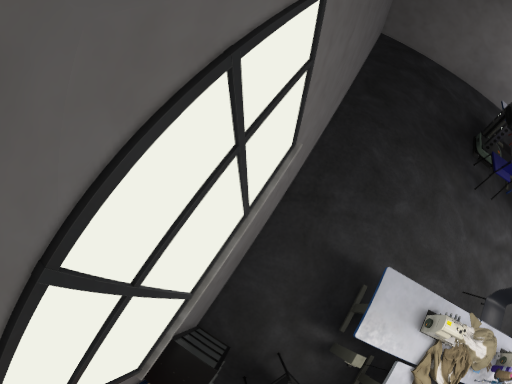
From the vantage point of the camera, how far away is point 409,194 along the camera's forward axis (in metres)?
2.789

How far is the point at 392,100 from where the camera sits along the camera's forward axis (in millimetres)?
3462

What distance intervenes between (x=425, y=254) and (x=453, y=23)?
459.8 centimetres

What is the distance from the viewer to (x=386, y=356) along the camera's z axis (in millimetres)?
2023

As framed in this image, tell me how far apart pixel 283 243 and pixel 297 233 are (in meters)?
0.185

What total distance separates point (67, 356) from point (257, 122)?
99.1 cm

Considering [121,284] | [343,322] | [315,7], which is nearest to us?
[121,284]

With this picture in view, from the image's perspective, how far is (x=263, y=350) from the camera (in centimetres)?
211.2

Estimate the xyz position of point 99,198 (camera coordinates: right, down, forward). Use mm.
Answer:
(-272, 11, 381)

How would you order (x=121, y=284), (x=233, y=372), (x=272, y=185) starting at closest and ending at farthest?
(x=121, y=284)
(x=272, y=185)
(x=233, y=372)

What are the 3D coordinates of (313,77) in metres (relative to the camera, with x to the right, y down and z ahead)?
(0.331, -0.658, 1.325)

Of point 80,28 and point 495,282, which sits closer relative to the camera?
point 80,28

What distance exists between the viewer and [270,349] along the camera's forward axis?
2116 millimetres

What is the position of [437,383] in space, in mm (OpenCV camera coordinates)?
(1483, 1565, 1251)

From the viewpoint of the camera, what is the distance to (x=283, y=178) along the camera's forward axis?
7.176 ft

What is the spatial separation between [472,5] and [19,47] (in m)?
6.011

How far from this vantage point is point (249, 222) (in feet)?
5.027

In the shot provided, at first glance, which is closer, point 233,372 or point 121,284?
point 121,284

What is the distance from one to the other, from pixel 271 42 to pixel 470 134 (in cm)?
461.2

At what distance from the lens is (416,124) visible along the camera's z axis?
3.273m

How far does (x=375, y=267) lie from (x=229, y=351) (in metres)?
1.744

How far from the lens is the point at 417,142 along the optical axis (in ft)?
10.266

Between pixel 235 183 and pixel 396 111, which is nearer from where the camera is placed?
pixel 235 183
